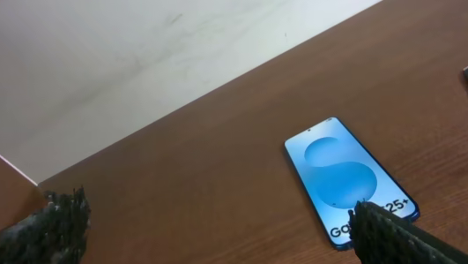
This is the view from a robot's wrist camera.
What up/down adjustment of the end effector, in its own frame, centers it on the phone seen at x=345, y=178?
Down by 4.3in.
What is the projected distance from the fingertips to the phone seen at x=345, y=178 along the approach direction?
Roughly 6.0in.
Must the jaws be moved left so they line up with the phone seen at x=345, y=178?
No.
